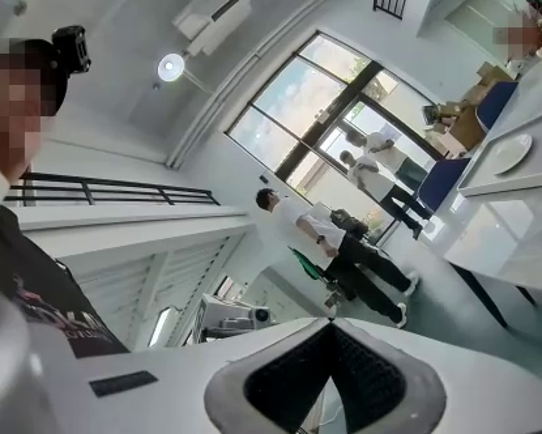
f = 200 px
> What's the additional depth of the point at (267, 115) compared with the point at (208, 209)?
0.87 m
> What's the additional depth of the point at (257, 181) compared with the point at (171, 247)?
1.65 m
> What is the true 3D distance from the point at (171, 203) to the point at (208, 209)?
0.64 m
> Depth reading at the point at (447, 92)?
2.52 m
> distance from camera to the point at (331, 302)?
3.27 m
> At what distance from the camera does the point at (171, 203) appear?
3.34 m
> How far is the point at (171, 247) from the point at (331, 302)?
2.67 m
